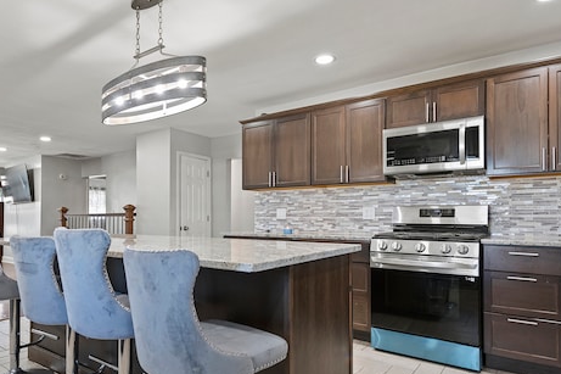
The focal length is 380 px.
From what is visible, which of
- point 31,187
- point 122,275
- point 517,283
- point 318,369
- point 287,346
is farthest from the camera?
point 31,187

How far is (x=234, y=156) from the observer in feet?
20.9

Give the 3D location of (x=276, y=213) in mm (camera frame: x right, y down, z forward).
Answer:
(-50, 338, 4685)

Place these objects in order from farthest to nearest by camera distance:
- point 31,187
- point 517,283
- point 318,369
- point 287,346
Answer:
point 31,187 → point 517,283 → point 318,369 → point 287,346

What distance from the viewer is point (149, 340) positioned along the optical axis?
1229 mm

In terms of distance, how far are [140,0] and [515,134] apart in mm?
2871

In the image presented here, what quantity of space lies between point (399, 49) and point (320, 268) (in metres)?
2.27

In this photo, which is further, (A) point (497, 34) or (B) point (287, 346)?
(A) point (497, 34)

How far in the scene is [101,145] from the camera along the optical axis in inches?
280

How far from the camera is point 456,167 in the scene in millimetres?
3196

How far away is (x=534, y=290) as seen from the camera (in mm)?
2638

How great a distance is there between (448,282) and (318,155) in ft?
5.89

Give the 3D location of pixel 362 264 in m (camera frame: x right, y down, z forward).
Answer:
(0.73, 0.70, 3.40)

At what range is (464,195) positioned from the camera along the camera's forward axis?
3.48 meters

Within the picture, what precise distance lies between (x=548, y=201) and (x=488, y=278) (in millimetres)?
913

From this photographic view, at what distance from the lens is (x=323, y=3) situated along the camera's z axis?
2.55 m

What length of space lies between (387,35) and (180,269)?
8.53 feet

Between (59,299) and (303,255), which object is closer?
(303,255)

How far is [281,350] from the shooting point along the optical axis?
1.38m

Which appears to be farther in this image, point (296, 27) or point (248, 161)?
point (248, 161)

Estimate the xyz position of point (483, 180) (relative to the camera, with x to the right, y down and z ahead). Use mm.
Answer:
(1780, -46, 3407)

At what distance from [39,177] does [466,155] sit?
8498 mm

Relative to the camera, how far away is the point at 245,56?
334cm
